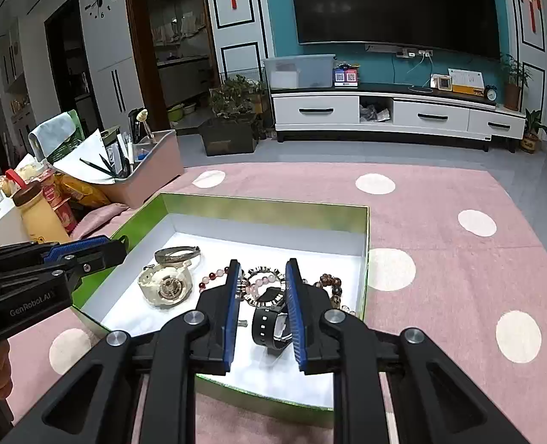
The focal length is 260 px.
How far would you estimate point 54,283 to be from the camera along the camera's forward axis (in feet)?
0.31

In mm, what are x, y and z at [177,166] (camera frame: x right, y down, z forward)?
(-215, -121, 551)

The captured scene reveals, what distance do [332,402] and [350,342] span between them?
0.518ft

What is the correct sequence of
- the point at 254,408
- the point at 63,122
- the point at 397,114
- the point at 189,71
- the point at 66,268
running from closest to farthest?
1. the point at 66,268
2. the point at 254,408
3. the point at 63,122
4. the point at 397,114
5. the point at 189,71

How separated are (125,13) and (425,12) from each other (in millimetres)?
2672

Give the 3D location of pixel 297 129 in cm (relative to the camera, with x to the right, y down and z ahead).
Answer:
(17.4, -65.0, 177.5)

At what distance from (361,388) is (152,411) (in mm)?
49

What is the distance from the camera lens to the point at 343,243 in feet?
0.98

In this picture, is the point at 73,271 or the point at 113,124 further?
the point at 113,124

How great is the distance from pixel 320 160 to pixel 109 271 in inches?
57.53

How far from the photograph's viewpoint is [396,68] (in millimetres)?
1580

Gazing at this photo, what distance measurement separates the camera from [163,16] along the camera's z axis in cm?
294.2

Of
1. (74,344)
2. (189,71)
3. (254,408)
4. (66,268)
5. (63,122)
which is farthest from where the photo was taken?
(189,71)

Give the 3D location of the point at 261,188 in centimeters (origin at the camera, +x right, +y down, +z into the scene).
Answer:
(-2.1, -6.1, 47.4)

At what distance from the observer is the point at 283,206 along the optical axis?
0.29 m

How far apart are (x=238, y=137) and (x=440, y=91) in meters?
1.52

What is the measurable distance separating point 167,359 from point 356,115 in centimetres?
181.9

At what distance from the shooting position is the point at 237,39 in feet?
5.59

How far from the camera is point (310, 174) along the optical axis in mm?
489

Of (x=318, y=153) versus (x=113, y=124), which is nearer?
(x=318, y=153)

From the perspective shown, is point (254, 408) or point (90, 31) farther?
point (90, 31)

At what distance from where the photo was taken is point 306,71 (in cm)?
154.3

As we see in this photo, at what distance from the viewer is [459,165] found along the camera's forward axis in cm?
134.8
